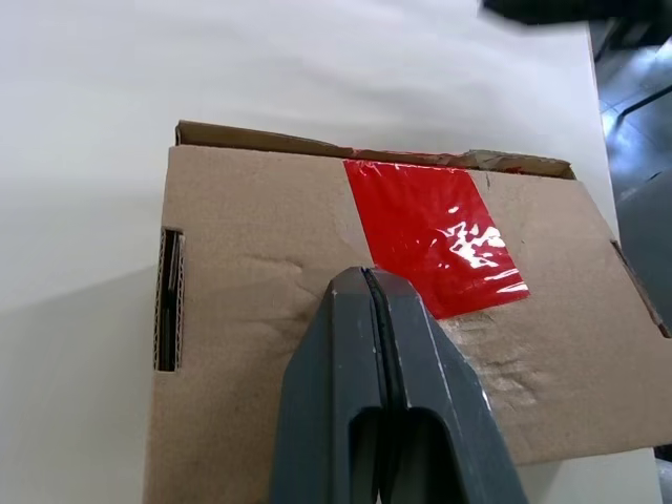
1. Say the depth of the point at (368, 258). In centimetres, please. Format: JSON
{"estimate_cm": 11.0}
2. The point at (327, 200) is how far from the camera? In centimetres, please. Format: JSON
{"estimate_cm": 11.5}
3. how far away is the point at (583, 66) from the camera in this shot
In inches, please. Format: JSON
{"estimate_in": 11.7}
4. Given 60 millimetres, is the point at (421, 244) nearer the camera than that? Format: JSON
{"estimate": false}
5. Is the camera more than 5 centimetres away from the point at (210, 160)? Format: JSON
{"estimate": true}
